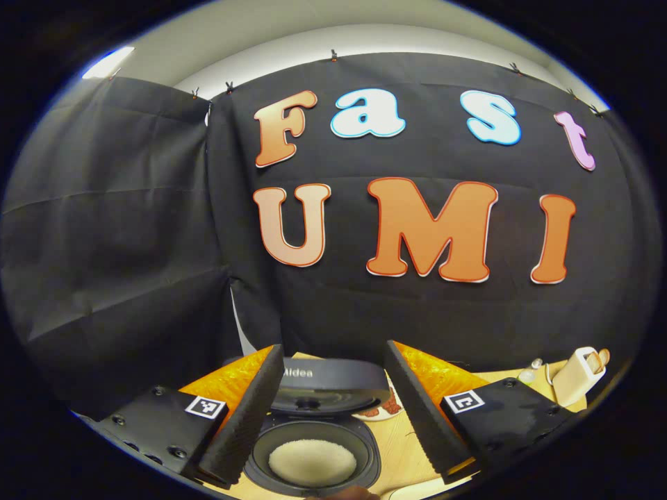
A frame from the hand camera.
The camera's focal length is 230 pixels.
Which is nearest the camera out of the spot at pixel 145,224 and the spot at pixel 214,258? The spot at pixel 145,224
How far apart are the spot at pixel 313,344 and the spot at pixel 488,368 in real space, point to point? 67.7 centimeters
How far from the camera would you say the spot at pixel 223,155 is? 78.9 centimeters
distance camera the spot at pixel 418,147 51.9 centimeters
